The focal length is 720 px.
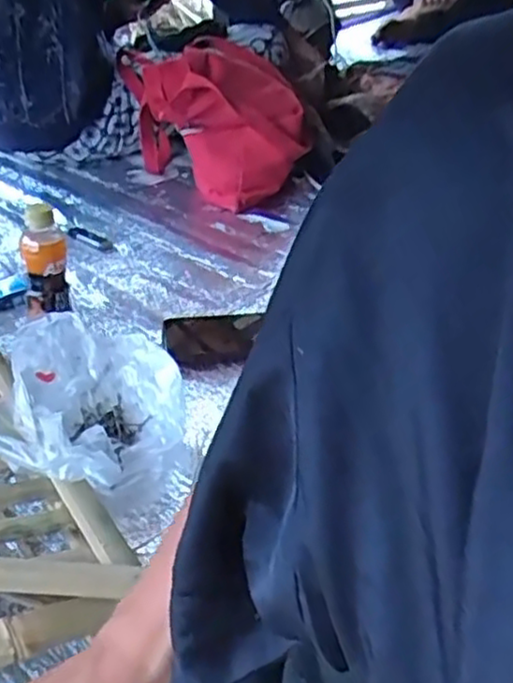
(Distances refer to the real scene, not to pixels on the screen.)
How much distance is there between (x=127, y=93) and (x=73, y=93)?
0.305 ft

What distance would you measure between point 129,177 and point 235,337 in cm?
52.3

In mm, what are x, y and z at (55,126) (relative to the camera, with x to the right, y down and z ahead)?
(-346, -371, 1219)

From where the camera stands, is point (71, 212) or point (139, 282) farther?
point (71, 212)

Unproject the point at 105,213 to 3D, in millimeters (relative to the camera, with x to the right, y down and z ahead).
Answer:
(-236, -199, 1105)

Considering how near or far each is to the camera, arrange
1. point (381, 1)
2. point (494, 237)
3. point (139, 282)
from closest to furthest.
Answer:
1. point (494, 237)
2. point (139, 282)
3. point (381, 1)

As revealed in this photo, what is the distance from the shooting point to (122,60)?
1235 mm

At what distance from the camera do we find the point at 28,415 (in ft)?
2.033

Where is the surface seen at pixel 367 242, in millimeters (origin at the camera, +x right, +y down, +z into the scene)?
(35, -31, 226)

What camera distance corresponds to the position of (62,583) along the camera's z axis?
1.589ft

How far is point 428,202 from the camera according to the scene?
0.721ft

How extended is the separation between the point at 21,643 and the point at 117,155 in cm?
100.7

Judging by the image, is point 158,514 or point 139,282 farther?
point 139,282

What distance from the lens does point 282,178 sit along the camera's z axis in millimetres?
1160

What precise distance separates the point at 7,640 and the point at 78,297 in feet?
1.631

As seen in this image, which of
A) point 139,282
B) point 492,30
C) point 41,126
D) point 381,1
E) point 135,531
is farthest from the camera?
point 381,1

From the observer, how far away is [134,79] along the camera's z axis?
1.214 meters

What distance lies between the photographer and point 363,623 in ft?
0.727

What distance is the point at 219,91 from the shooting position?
1061 mm

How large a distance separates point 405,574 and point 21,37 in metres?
1.135

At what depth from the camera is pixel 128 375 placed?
708mm

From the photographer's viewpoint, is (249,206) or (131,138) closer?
(249,206)

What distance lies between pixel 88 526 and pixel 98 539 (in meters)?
0.014
